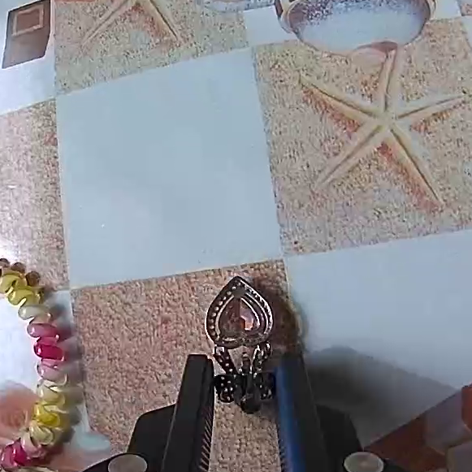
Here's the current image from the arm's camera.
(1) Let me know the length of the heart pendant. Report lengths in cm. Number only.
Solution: 3.6
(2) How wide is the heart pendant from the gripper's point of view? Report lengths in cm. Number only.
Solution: 1.6
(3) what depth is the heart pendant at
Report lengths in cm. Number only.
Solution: 13.4
